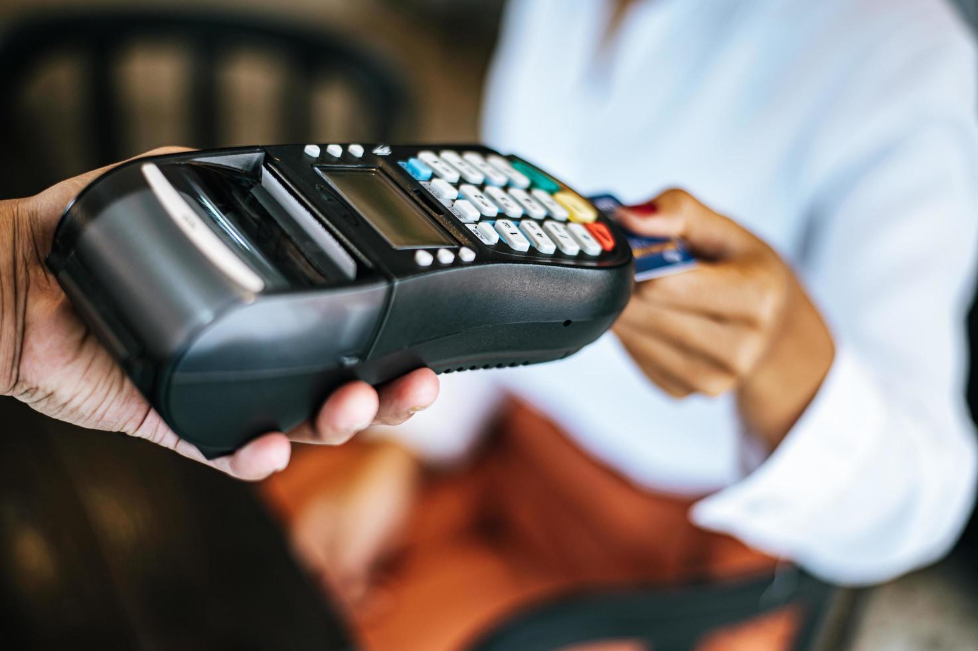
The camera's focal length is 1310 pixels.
Give me the range from the camera to the credit card terminal at pixel [328, 273]. Report lengths in mm. Digits only.
=> 389
how far away is the credit card terminal at pixel [328, 273] from the terminal keypad at pixel [510, 204]
Report lengths in mm. Digits only.
=> 86
How far is the blue credit card at pixel [649, 247] away from pixel [793, 155], in mm? Digits only.
=> 210
Given pixel [765, 495] and the blue credit card at pixel [649, 247], return the one closer to the camera.
=> blue credit card at pixel [649, 247]
Estimate the distance between the camera and the terminal keypad at pixel [510, 204]. Report lengths in mm. Digits only.
=> 450
